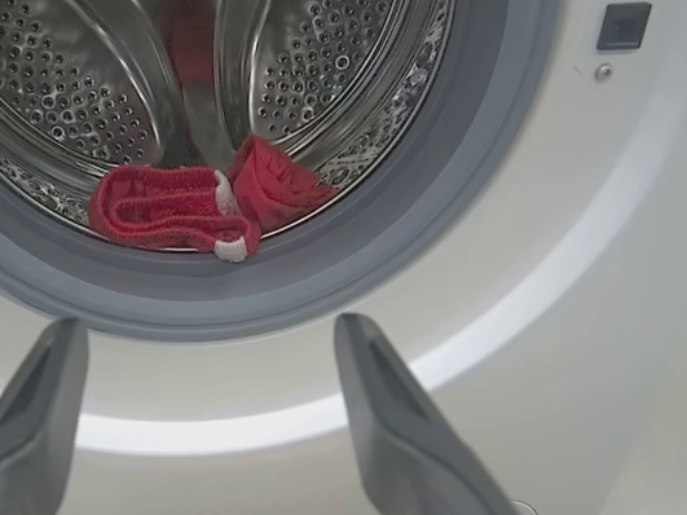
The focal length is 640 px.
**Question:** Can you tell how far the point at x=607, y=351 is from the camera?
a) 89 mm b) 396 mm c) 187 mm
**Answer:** b)

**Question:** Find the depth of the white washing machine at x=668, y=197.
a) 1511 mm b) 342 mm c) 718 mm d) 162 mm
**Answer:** b)

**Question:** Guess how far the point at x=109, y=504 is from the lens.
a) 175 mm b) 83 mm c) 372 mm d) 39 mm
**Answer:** c)

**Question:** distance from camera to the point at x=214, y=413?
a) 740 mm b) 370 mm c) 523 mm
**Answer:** b)

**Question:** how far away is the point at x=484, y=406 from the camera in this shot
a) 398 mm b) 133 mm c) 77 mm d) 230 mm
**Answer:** a)

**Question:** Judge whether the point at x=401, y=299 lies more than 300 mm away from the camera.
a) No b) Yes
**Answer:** b)

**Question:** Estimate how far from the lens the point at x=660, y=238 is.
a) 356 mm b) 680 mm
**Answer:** a)

